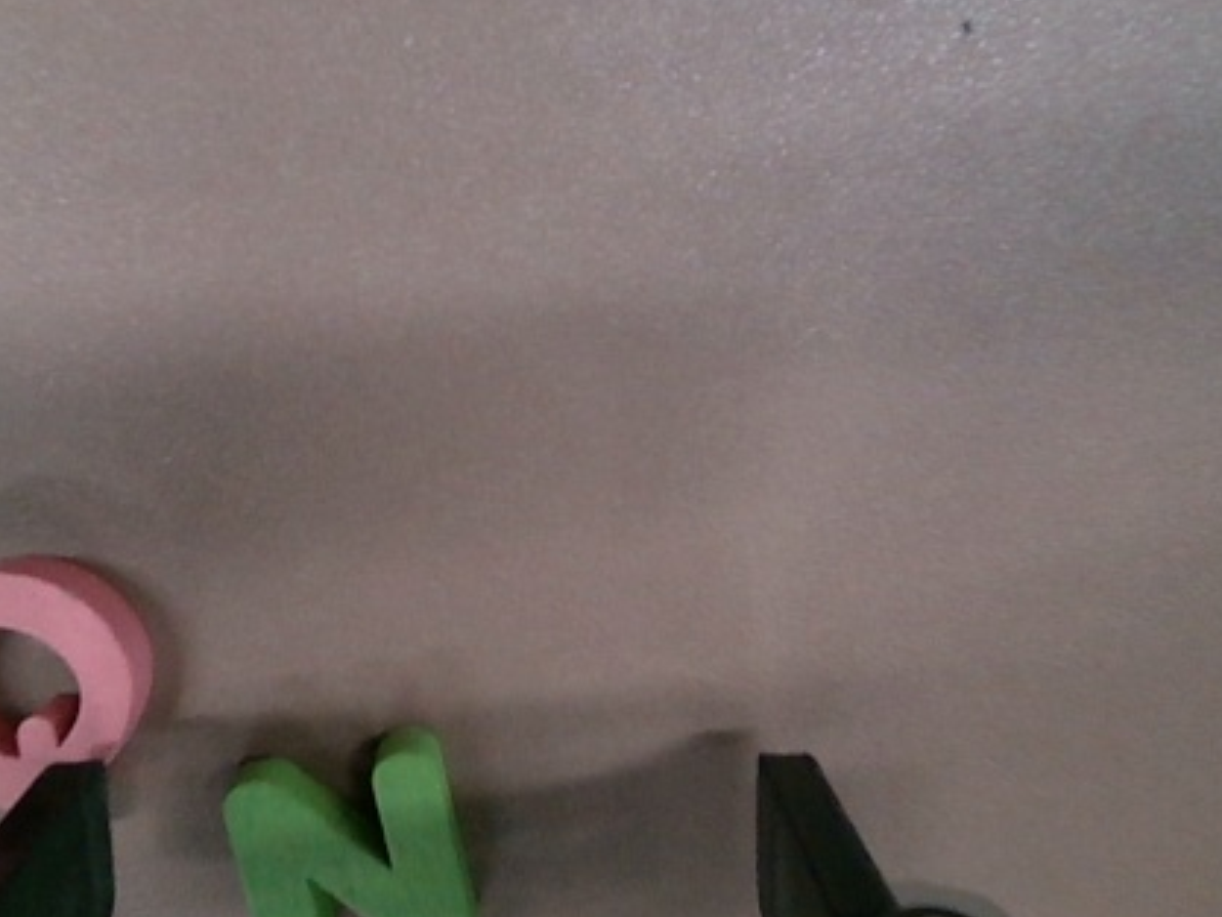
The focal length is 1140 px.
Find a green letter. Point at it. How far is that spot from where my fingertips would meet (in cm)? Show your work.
Where the fingertips would meet: pixel (433, 780), depth ≈ 16.4 cm
Green letter: pixel (309, 854), depth ≈ 15.1 cm
Ahead = object depth - fingertip depth = 15.1 - 16.4 = -1.3 cm
Right of the fingertips ≈ -1.6 cm
Down from the fingertips ≈ 0.5 cm
Straight-line distance = sqrt(ahead^2 + right^2 + down^2) = sqrt((-1.3)^2 + (-1.6)^2 + 0.5^2) = 2.1 cm
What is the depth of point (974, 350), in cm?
14.8
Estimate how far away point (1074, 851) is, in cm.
15.7
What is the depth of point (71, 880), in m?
0.136
